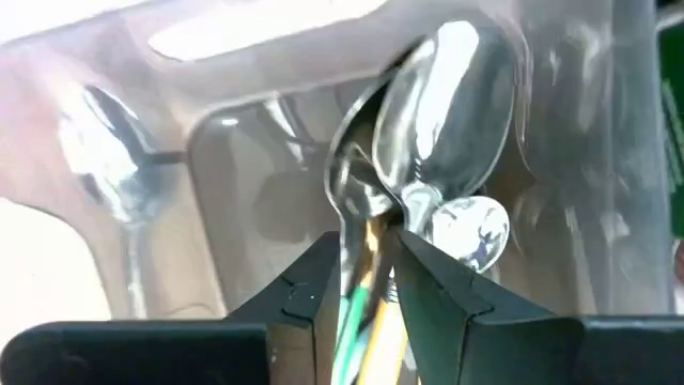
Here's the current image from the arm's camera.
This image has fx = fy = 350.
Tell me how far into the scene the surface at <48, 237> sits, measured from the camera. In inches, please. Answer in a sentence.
From where the picture was taken, the surface at <48, 237> is about 6.6 inches away.
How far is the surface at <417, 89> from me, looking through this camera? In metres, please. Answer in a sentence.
The depth of the surface at <417, 89> is 0.107 metres.
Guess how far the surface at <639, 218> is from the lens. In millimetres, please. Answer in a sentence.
From the lens, the surface at <639, 218> is about 139 millimetres away.
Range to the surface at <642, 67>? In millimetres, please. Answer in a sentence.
The depth of the surface at <642, 67> is 131 millimetres.
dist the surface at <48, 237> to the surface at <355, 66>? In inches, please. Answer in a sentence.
Going straight from the surface at <48, 237> to the surface at <355, 66> covers 6.6 inches.
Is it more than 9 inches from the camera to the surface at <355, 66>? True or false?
false
